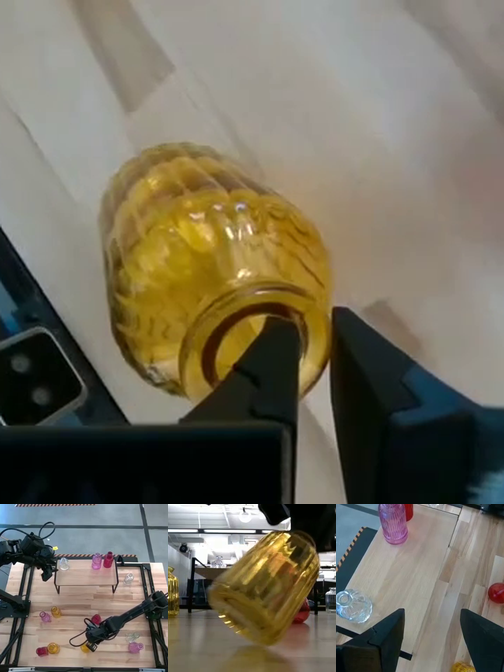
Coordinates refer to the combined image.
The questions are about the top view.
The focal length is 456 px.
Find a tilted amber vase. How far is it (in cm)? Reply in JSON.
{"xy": [210, 286], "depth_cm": 10.0}
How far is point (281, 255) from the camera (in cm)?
10.6
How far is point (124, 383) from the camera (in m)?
0.238
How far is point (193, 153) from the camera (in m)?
0.132
